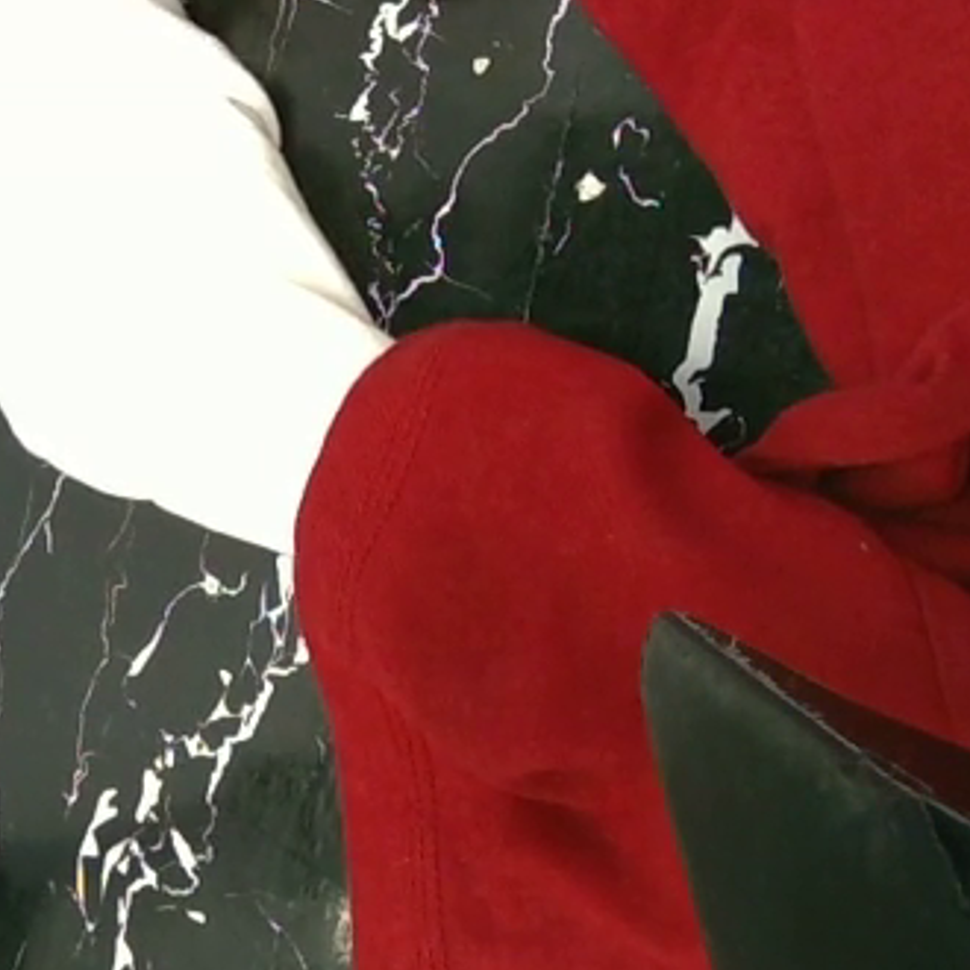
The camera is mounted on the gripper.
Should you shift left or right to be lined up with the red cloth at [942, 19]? Right.
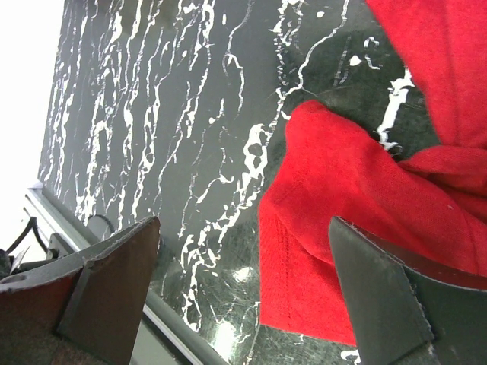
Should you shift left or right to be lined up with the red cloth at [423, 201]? Right.
